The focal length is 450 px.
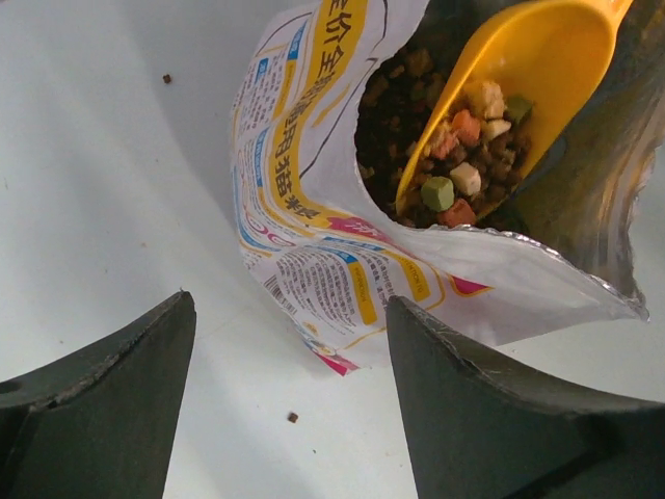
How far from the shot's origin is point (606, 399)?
0.071m

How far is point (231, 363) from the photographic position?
0.430 m

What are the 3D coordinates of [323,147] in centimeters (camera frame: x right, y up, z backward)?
(-0.4, 3.7, -16.3)

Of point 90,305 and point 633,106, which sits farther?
point 90,305

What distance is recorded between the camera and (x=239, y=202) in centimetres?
28.3

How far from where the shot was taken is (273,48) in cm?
28.4

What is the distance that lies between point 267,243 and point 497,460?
0.731 feet

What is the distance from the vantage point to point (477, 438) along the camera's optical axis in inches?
3.13

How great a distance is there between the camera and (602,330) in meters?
0.483

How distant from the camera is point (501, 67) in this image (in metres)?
0.234

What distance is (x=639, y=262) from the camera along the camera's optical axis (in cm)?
49.5

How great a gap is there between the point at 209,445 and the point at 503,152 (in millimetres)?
364

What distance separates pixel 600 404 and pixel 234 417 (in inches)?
16.17

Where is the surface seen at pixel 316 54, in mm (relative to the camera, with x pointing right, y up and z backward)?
(-9, 100, -229)

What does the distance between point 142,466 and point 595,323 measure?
497mm

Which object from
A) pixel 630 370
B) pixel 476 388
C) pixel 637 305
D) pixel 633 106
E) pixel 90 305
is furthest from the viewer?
pixel 630 370

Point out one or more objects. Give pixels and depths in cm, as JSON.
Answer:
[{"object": "pet food", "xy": [390, 125], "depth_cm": 35.6}, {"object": "scoop", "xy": [556, 52], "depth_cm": 21.9}]

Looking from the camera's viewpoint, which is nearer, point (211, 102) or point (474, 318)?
point (474, 318)
